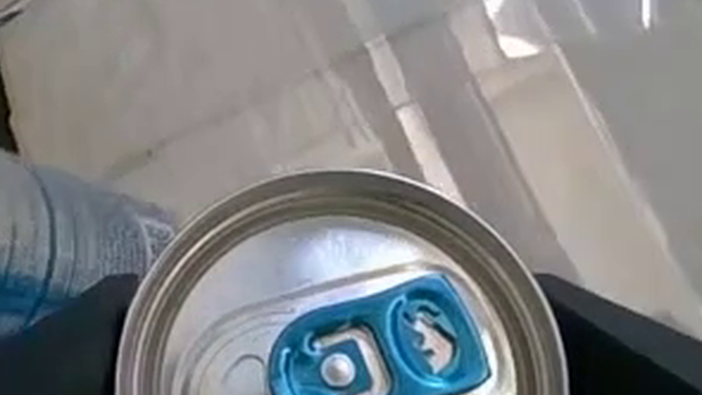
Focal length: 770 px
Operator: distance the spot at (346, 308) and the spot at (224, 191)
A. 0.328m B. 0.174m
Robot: B. 0.174m
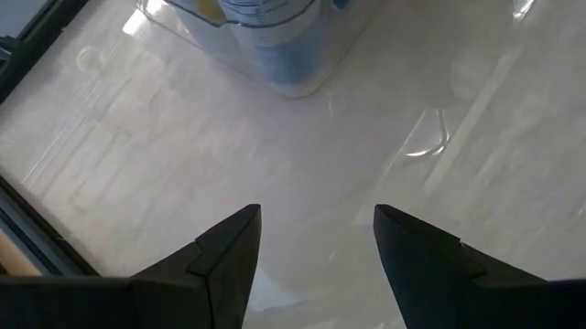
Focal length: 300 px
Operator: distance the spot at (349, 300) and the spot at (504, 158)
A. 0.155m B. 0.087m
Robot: A. 0.155m
